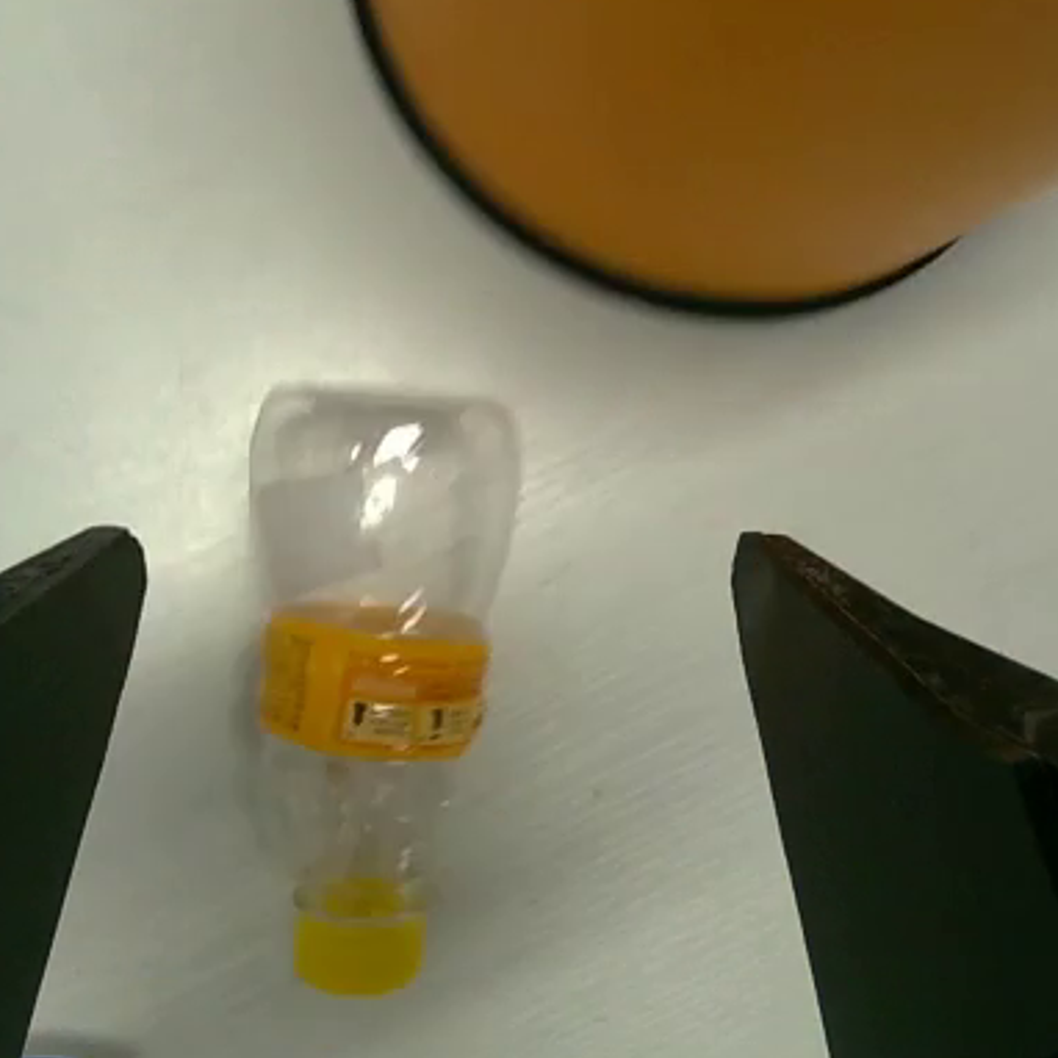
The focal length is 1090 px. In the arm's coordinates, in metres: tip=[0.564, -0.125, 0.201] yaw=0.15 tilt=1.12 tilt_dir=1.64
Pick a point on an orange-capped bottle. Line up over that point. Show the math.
Orange-capped bottle: at (375, 646)
Spot straight below the gripper: (374, 612)
Error right in the image ≈ 0.000 m
Error up in the image ≈ -0.009 m
Image right, in the arm's axes = (cos(yaw), sin(yaw)) = (cos(0.15), sin(0.15)) = (0.989, 0.149)
Image up, in the arm's axes = (-sin(yaw), cos(yaw)) = (-0.149, 0.989)
Move = error right * image right + error up * image up = 0.000 * (0.989, 0.149) + (-0.009) * (-0.149, 0.989) = (0.001, -0.009) m
New position = tip + move = (0.564, -0.125) + (0.001, -0.009) = (0.565, -0.134) m
Distance to move = sqrt(0.001^2 + (-0.009)^2) = 0.009 m
Lined up before moving (within 0.02 m)? 0.009 < 0.02, so yes
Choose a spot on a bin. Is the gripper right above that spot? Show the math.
Bin: at (826, 9)
Spot straight below the gripper: (374, 612)
Error right in the image ≈ 0.064 m
Error up in the image ≈ 0.091 m
Image right, in the arm's axes = (cos(yaw), sin(yaw)) = (cos(0.15), sin(0.15)) = (0.989, 0.149)
Image up, in the arm's axes = (-sin(yaw), cos(yaw)) = (-0.149, 0.989)
Move = error right * image right + error up * image up = 0.064 * (0.989, 0.149) + 0.091 * (-0.149, 0.989) = (0.050, 0.100) m
New position = tip + move = (0.564, -0.125) + (0.050, 0.100) = (0.614, -0.025) m
Distance to move = sqrt(0.050^2 + 0.100^2) = 0.112 m
Lined up (within 0.02 m)? 0.112 >= 0.02, so no
